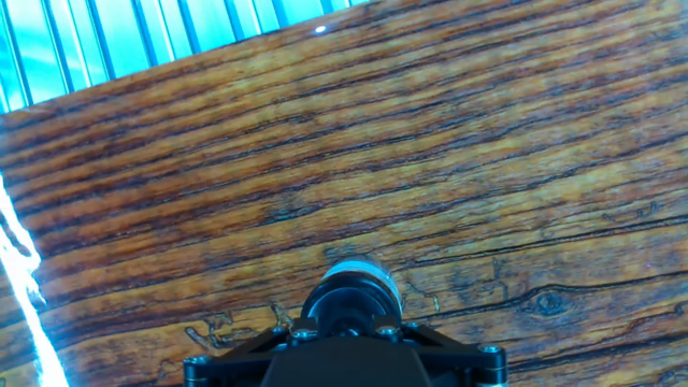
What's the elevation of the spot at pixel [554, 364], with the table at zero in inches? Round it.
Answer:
Its height is 0 inches.
